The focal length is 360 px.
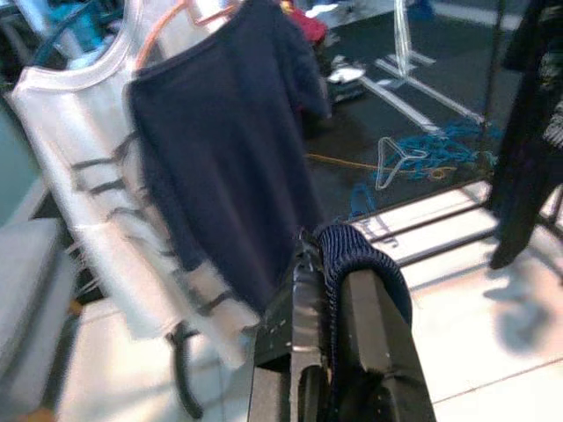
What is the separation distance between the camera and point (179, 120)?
45.2 centimetres

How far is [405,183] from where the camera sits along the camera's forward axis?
1265mm

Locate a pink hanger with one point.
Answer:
(157, 32)

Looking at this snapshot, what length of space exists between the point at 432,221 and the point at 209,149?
0.695 m

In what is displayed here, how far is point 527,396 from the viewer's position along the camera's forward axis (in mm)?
722

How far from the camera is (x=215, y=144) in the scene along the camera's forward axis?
505 millimetres

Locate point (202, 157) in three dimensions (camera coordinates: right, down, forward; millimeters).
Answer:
(-111, -71, 488)

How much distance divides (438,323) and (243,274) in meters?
0.554

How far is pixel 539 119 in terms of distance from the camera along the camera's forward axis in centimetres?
67.8

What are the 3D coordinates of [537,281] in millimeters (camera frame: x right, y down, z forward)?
(634, 180, 897)

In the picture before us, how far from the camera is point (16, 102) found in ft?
1.241

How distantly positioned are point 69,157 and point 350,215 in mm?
919

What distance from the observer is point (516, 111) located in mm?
724

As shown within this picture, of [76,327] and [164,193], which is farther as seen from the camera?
[76,327]

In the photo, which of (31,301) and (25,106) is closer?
(25,106)

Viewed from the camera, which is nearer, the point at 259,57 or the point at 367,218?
the point at 259,57

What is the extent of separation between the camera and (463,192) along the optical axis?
1183mm

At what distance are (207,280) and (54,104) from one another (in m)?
0.327
